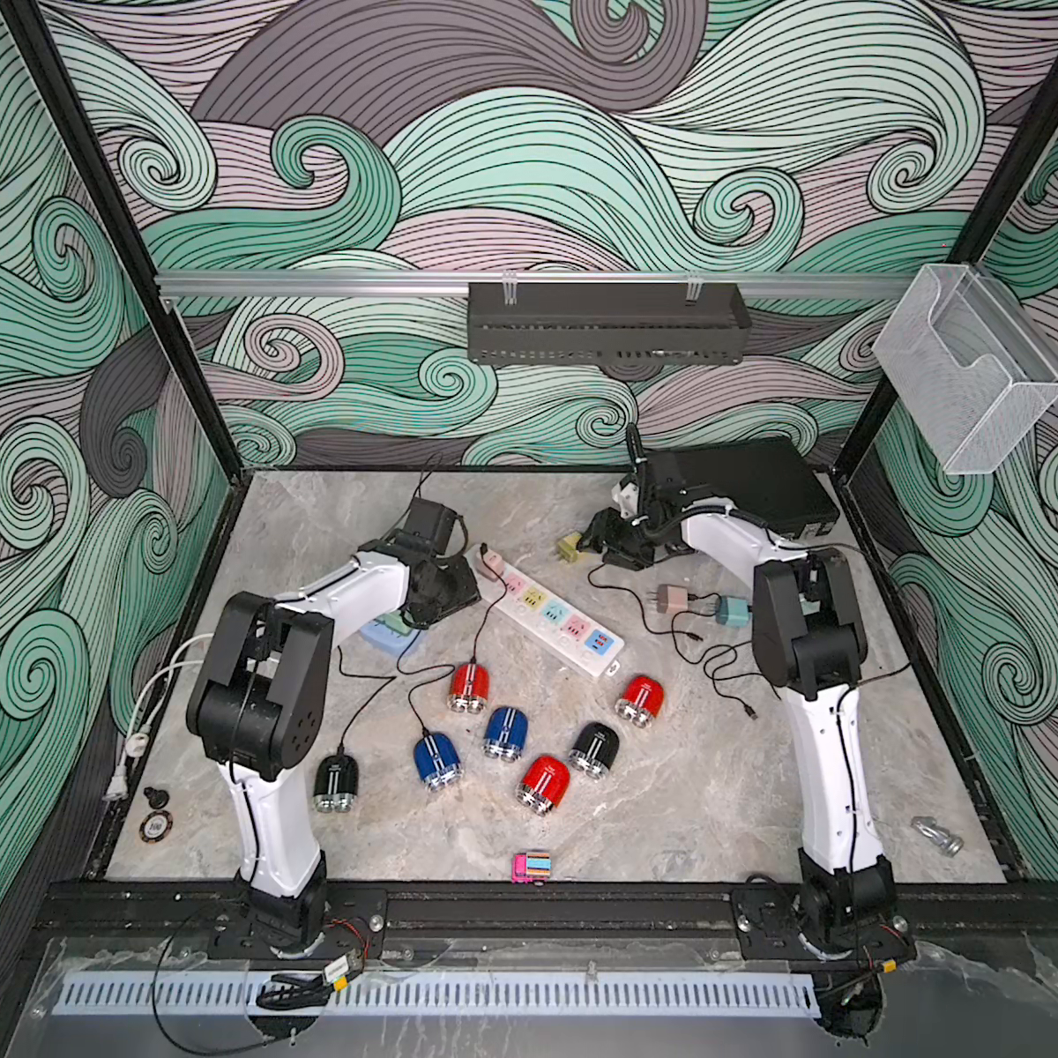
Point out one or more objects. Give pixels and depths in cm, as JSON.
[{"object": "red shaver near strip", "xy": [470, 683], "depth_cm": 91.9}, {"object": "red shaver front", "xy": [547, 781], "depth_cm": 82.9}, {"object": "black front mounting rail", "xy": [577, 922], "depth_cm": 76.2}, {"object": "black shaver", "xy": [594, 746], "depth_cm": 86.0}, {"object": "pink striped small box", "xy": [526, 867], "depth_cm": 76.5}, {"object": "small round copper object", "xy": [156, 826], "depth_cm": 82.1}]
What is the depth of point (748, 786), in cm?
86.0
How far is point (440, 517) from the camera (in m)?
0.815
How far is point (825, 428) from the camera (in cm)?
121.9
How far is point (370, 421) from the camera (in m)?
1.221
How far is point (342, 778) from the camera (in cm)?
83.7
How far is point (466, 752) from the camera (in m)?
0.884
